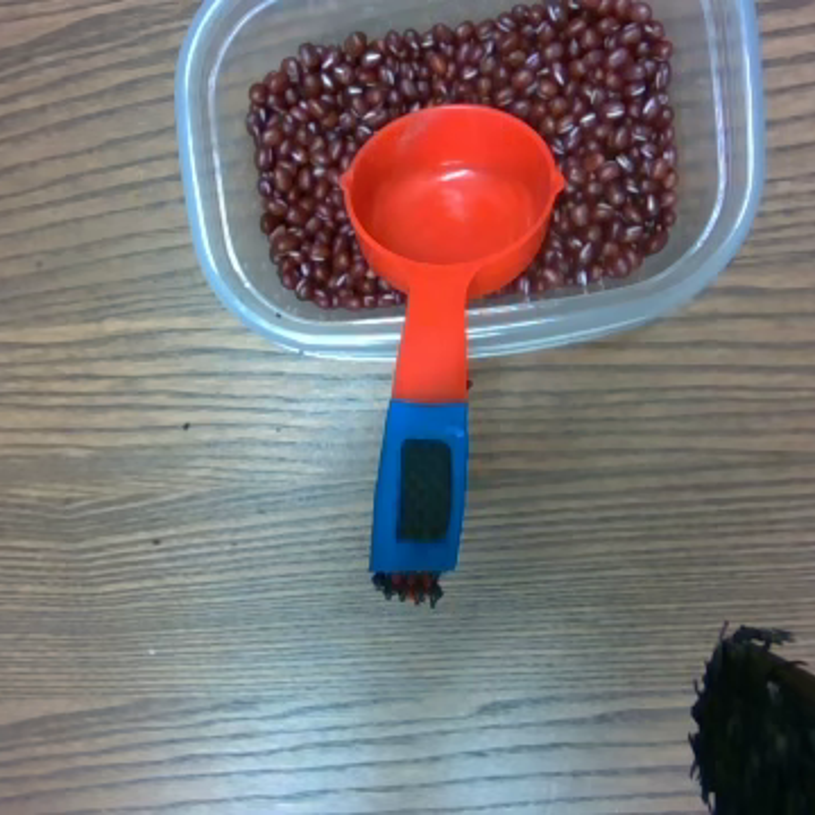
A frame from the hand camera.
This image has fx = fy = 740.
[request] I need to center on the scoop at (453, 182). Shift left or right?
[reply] That's right.
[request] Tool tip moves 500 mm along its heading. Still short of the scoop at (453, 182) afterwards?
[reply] no
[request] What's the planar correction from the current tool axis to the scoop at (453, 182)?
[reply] The gripper should go 34 mm to the right and 37 mm up.
